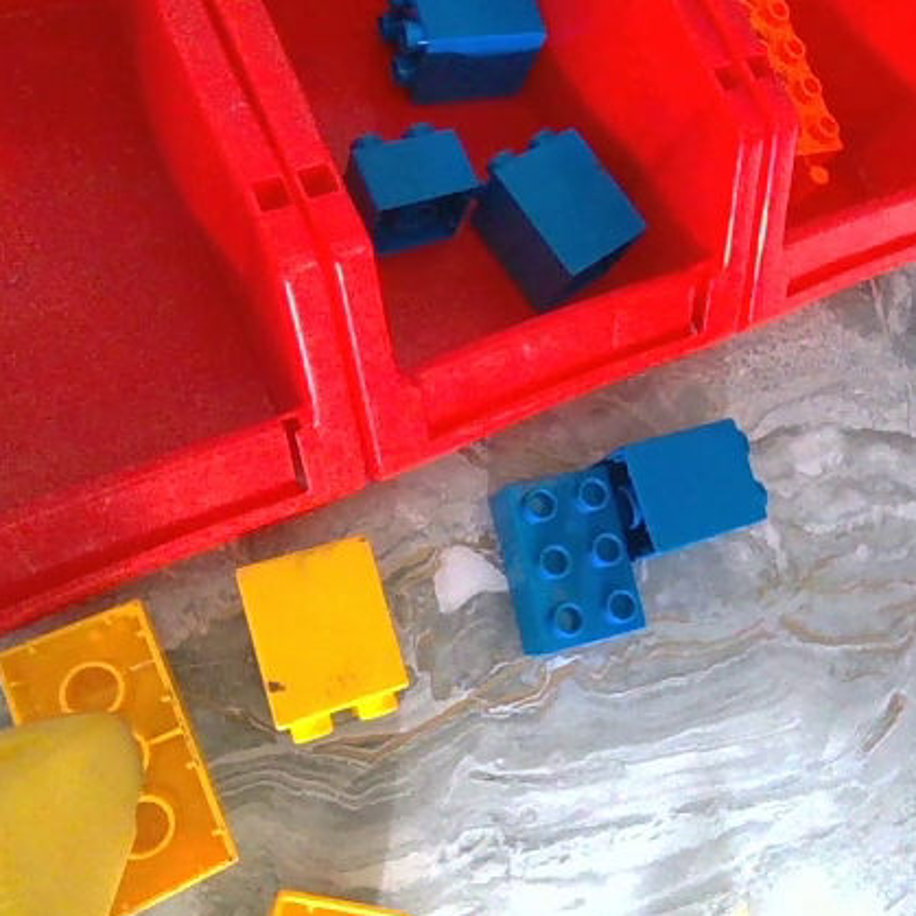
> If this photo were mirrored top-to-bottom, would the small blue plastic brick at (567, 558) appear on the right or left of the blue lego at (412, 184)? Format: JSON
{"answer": "right"}
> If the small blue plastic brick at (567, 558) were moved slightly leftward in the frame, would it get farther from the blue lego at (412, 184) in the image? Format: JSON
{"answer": "no"}
